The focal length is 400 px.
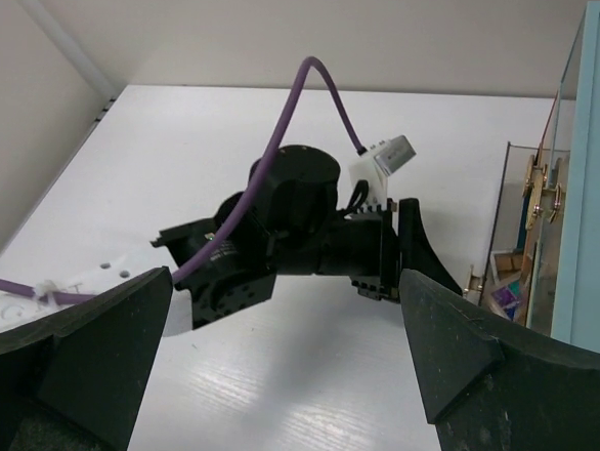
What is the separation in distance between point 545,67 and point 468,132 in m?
0.122

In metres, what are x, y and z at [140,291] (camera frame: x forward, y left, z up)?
(0.123, 0.049, -0.020)

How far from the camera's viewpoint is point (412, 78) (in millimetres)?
609

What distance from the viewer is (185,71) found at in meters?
0.768

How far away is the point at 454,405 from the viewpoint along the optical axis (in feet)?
0.323

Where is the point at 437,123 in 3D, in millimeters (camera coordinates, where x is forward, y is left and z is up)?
(581, -199, 147)

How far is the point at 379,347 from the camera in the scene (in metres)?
0.436

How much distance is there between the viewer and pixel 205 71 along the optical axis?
0.750 m

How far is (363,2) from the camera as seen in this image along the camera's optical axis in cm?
53.3

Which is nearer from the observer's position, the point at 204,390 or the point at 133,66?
the point at 204,390

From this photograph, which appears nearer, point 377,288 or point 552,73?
point 377,288

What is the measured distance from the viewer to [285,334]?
472 mm

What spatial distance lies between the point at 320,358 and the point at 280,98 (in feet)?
1.484

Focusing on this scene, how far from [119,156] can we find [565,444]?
0.788 meters

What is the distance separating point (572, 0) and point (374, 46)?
241 mm

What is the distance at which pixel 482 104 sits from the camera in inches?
22.79

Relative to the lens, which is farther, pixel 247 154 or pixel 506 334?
pixel 247 154
